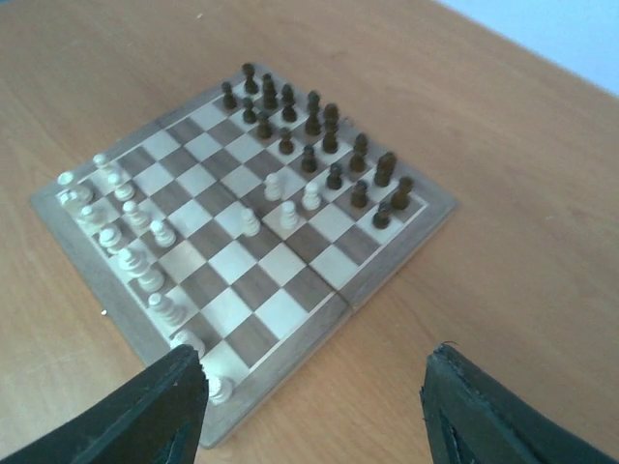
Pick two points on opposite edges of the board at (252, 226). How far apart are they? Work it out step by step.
Actual size ≈ 28.9 cm
Endpoints: (117, 326), (373, 139)
Apparent size = sqrt((373 - 117)^2 + (326 - 139)^2) = 317 px
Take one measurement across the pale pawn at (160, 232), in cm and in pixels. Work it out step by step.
Actual size ≈ 2.5 cm
Endpoints: (151, 223), (172, 244)
Apparent size = sqrt((172 - 151)^2 + (244 - 223)^2) = 30 px
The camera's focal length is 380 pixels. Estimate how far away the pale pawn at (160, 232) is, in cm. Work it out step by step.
Distance = focal length * actual size / apparent size = 380 * 2.5 / 30 = 31.7 cm
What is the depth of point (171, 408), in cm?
7.3
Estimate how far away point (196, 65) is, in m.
0.485
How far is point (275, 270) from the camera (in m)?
0.315
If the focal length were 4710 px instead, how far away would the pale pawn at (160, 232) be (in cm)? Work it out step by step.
Distance = focal length * actual size / apparent size = 4710 * 2.5 / 30 = 392.5 cm
